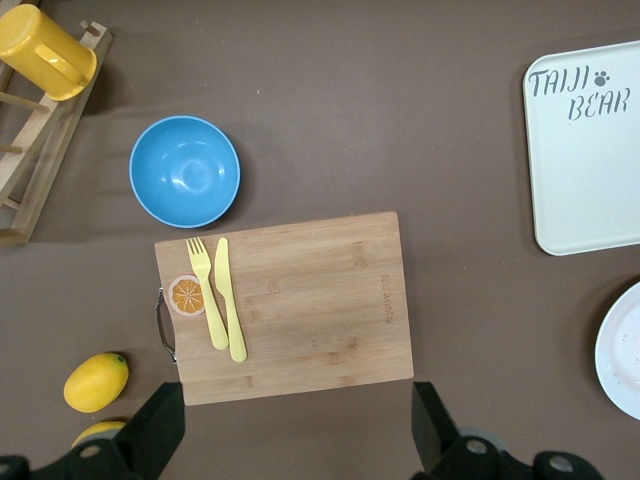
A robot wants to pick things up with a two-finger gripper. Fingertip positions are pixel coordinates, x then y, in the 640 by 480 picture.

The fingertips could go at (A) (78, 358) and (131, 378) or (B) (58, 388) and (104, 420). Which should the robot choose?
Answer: A

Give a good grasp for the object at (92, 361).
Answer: [[80, 356], [123, 401]]

